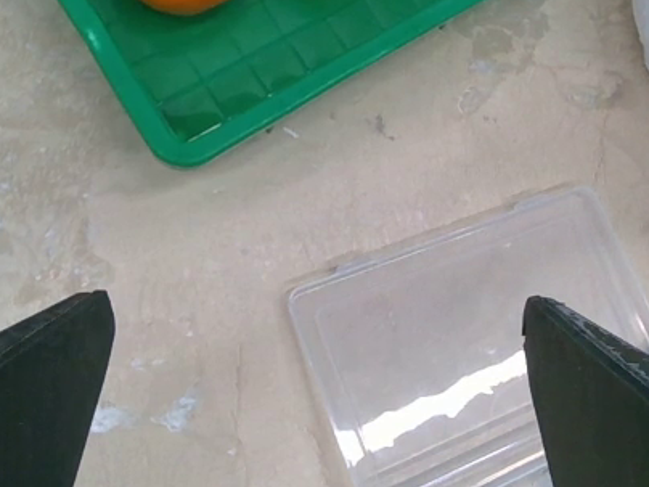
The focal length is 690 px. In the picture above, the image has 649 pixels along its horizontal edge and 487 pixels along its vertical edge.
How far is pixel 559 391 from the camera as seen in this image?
0.403 feet

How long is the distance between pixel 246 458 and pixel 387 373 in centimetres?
8.8

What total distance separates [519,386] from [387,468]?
0.299 feet

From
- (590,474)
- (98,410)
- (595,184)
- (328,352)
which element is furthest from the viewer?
(595,184)

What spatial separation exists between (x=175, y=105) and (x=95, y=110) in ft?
0.136

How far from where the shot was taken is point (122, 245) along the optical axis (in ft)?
1.190

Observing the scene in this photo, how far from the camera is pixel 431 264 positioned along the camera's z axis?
0.400m

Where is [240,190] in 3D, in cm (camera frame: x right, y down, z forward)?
(-4.6, -2.9, 37.9)

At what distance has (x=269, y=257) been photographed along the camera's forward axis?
0.379 metres

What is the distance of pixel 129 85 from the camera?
1.026 ft

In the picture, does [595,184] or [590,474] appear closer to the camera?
[590,474]

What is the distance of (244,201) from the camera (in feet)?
1.244

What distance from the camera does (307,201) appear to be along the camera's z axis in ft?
1.269

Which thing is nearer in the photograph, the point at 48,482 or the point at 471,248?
the point at 48,482

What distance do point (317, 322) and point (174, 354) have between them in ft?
0.253

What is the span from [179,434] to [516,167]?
0.246m

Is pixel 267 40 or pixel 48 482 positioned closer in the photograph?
pixel 48 482

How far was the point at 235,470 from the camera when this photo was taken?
1.200ft

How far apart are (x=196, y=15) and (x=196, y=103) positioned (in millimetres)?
51

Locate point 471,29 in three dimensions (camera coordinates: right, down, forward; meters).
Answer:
(0.092, -0.133, 0.420)

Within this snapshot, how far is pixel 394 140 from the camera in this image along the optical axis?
1.318 ft

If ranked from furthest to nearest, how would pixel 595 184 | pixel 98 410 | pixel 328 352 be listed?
pixel 595 184, pixel 328 352, pixel 98 410

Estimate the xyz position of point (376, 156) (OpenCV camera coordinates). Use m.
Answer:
(0.031, -0.051, 0.399)
